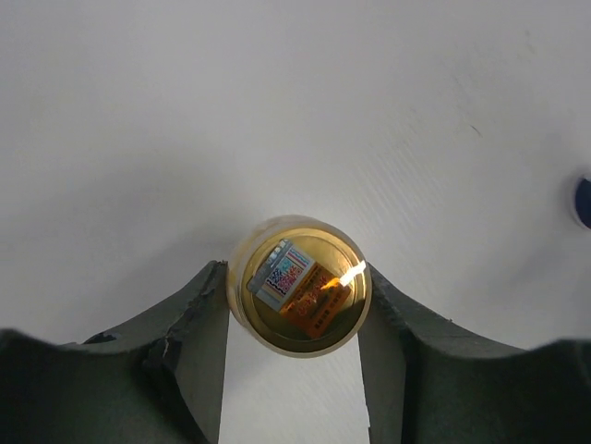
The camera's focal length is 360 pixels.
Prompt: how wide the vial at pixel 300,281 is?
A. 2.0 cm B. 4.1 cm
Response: B

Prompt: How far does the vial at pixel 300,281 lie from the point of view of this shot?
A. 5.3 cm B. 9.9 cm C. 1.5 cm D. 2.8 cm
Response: B

